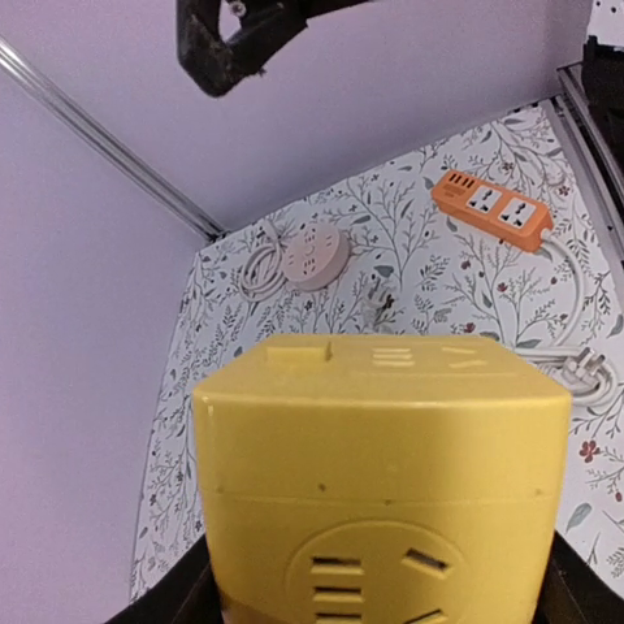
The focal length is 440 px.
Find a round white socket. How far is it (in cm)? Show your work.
Location: (310, 258)
Edges: (286, 279), (345, 232)
Apparent size = √((345 - 286)² + (279 - 232)²) = 75 px
True size ≈ 10.5 cm
Depth = focal length × true size / apparent size = 440 × 10.5 / 75 = 61.6 cm
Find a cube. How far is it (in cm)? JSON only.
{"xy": [381, 482], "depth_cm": 5.9}
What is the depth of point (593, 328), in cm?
39.0
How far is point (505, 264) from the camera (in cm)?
47.8
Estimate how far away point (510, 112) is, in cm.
59.5
